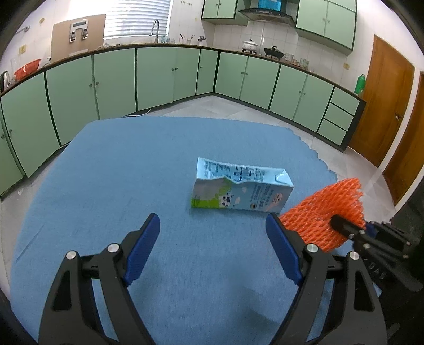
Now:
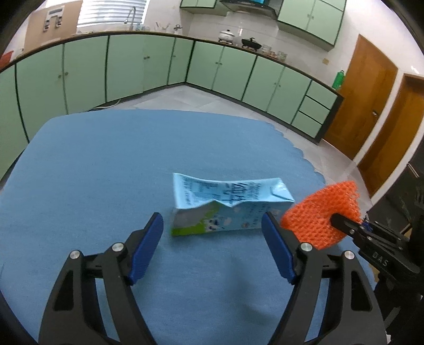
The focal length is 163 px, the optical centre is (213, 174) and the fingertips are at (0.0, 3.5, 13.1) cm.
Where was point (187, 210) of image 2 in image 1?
[203, 181]
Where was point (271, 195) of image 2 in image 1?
[274, 181]
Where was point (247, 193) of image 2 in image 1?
[254, 176]
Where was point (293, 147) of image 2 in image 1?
[309, 148]
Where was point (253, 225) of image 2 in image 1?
[260, 207]
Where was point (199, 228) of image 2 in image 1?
[214, 202]
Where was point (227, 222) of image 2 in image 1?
[237, 200]
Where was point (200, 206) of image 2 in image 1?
[214, 179]
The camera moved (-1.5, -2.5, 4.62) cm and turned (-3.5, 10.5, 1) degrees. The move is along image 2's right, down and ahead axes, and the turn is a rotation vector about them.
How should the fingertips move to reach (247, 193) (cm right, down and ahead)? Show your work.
Same point in image 1: (254, 176)
Lens distortion: small
With the camera's turn undone = (254, 176) rotated by (3.5, -10.5, -1) degrees = (223, 166)
Shift in y = 166 - 193 = -27 px
Pixels from centre = 166 - 174 = -8 px
Depth = (focal length * move down - pixels from centre * move ahead) / shift = (163 * (-2.5) - (-8) * 4.62) / (-27) = (-407.5 - (-36.96)) / (-27) = -370.54 / (-27) = 13.7 cm
Right of the camera = (x - centre x) * depth / focal length = (247 - 213) * 13.7 / 163 = 2.9 cm
Down from the camera = (y - centre y) * depth / focal length = (193 - 174) * 13.7 / 163 = 1.6 cm
From the fingertips = (right, down, depth) - fingertips = (2.9, 1.6, 13.7) - (0.0, 3.5, 13.1) = (2.9, -1.9, 0.6) cm
Would the fingertips close on that exact spot? maybe
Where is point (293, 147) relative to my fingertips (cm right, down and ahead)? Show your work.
Same point in image 1: (309, 148)
Lens distortion: too large to triangulate
Estimated depth ≈ 31.6 cm
Right of the camera ≈ 17.2 cm
Down from the camera ≈ -5.7 cm
From the fingertips = (right, down, depth) - fingertips = (17.2, -5.7, 31.6) - (0.0, 3.5, 13.1) = (17.2, -9.2, 18.5) cm
Would the fingertips close on that exact spot? no
